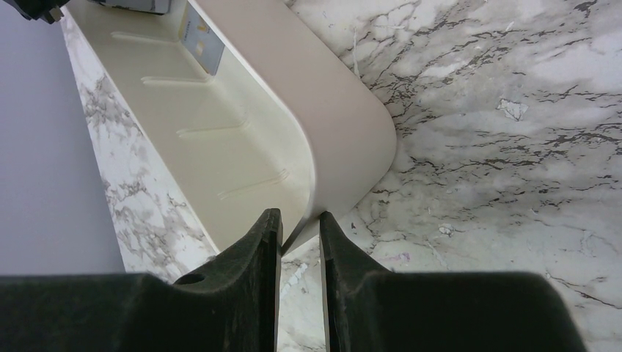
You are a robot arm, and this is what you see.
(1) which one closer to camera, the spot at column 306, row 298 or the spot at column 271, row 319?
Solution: The spot at column 271, row 319.
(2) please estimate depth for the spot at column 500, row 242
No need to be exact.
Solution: 157 millimetres.
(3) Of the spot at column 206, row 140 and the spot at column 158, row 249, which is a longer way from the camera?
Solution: The spot at column 158, row 249.
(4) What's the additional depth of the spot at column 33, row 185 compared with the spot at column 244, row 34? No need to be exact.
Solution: 380 millimetres.
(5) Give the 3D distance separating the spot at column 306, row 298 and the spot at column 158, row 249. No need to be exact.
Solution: 281 millimetres.
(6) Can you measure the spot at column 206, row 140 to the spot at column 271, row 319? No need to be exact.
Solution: 156 millimetres.
